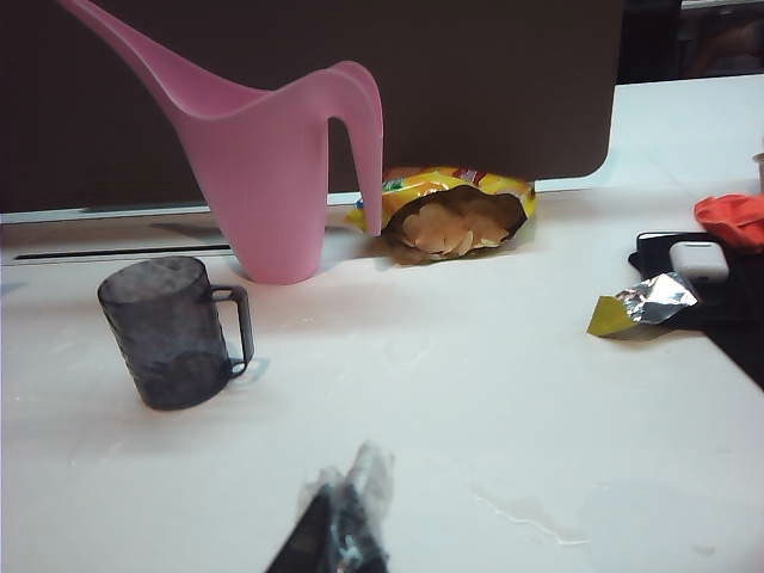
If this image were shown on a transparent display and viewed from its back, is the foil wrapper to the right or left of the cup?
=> Left
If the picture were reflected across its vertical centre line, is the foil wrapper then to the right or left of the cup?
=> Left
